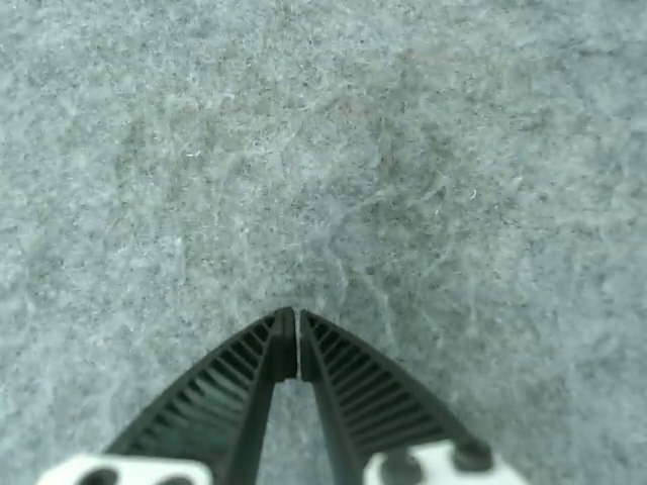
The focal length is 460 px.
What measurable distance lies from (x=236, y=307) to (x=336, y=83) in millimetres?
96

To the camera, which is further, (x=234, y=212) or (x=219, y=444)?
(x=234, y=212)

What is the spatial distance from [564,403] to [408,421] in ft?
0.30

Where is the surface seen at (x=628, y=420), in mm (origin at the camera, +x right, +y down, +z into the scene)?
(100, 58, 148)

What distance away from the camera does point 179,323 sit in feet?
0.51

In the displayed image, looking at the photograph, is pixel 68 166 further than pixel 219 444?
Yes

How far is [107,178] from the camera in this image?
0.17 m

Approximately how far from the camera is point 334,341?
12.1 cm

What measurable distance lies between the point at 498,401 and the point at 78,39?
8.27 inches

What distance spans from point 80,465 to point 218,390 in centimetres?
3.1

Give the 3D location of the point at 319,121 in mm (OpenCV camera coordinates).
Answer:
(-1, -47, 176)

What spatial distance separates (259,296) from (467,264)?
74 millimetres

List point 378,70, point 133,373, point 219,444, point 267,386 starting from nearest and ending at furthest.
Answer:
point 219,444, point 267,386, point 133,373, point 378,70

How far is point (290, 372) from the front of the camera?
124 mm

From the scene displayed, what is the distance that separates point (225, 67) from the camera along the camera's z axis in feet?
0.60

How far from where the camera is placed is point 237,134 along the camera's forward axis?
0.17m

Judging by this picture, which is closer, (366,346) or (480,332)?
(366,346)

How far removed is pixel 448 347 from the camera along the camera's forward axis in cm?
15.4

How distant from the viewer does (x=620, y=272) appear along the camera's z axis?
0.529 feet

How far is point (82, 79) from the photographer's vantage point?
18.1 cm

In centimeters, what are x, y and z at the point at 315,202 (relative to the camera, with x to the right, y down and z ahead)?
(-0.2, -1.5, 16.7)

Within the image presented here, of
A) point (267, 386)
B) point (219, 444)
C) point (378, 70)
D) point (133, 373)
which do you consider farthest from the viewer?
point (378, 70)

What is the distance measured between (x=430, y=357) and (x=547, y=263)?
0.05 m
